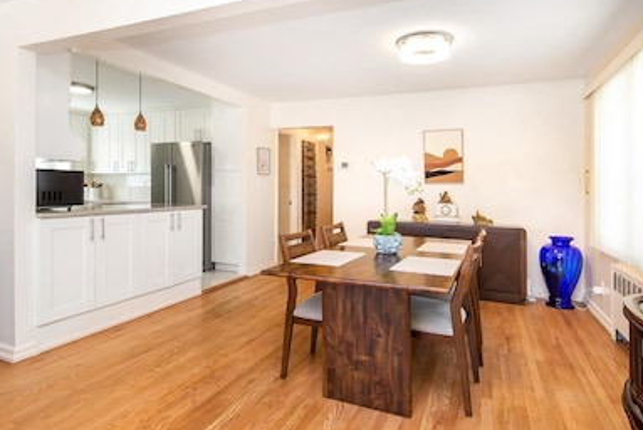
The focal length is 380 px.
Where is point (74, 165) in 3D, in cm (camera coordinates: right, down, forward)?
(-256, -55, 400)

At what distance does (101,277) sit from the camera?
3152 millimetres

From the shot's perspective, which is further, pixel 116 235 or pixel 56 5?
pixel 116 235

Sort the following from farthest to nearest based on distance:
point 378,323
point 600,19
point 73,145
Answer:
point 73,145
point 600,19
point 378,323

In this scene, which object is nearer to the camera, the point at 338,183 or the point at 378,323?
the point at 378,323

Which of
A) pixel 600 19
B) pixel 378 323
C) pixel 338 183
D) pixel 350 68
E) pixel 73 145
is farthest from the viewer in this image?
pixel 338 183

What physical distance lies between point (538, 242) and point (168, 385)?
3.84 metres

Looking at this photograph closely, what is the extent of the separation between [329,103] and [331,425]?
13.2 feet

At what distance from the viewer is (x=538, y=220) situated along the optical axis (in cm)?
413

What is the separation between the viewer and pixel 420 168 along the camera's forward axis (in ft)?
15.1

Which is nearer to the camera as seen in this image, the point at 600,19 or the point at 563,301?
the point at 600,19

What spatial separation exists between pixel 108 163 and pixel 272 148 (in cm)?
270

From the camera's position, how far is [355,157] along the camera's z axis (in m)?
4.95

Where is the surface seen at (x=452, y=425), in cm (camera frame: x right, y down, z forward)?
(65, 102, 191)

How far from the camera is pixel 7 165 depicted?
101 inches

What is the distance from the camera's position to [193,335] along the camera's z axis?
10.1ft

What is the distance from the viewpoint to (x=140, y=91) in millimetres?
4634

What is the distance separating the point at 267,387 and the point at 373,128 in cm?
345

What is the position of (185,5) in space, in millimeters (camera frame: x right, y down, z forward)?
(-691, -1084, 1877)

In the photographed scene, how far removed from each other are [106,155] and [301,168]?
10.1 ft

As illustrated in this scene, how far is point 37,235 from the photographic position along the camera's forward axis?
2.70m

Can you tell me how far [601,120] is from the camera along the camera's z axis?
3150 millimetres

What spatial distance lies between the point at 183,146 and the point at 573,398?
15.7 feet
